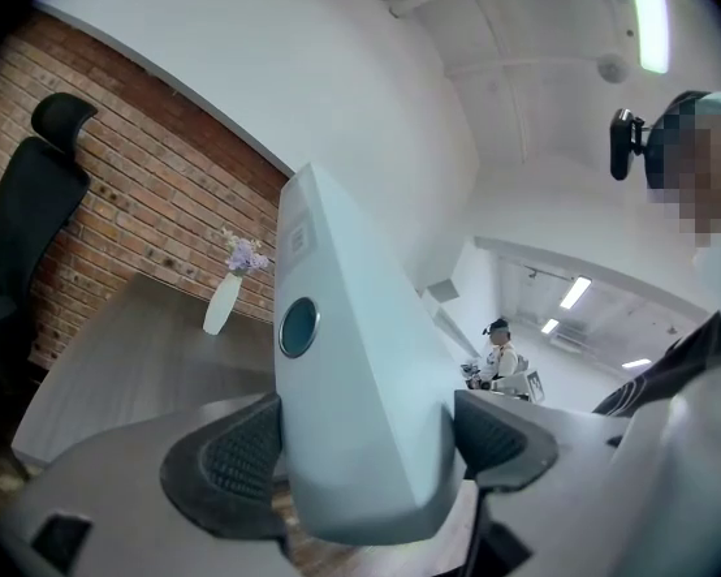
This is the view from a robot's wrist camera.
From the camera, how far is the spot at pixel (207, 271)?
Around 76.9 cm.
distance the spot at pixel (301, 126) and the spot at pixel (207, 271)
Around 75.6 cm.
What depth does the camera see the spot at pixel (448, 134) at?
Around 135.9 cm.
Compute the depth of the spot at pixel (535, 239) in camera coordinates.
Around 126.8 cm.
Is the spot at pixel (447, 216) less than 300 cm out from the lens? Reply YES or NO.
YES.
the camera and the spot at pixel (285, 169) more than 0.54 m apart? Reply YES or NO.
YES.
